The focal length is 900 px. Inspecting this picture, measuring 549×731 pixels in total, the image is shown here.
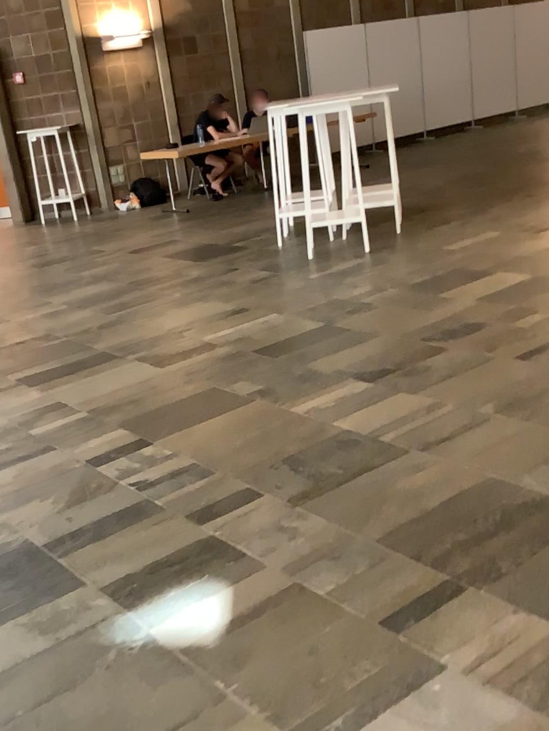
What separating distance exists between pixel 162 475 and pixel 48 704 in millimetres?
1363

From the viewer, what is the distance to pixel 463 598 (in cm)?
254

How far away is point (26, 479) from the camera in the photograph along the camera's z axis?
3.70 metres

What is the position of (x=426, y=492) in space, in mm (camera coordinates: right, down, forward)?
(535, 451, 3187)

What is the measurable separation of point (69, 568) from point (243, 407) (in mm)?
1448

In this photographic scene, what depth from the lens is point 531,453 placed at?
3.38 meters

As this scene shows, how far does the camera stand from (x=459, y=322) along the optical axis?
494 cm

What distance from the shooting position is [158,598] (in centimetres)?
272

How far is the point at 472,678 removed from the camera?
222cm

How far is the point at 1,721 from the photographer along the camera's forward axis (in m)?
2.26

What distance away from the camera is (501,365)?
169 inches

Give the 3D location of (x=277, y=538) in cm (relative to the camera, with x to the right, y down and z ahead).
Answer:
(1, 58, 300)

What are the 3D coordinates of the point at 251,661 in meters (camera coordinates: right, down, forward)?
(-0.06, 0.79, 2.38)

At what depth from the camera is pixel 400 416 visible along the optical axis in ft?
12.7
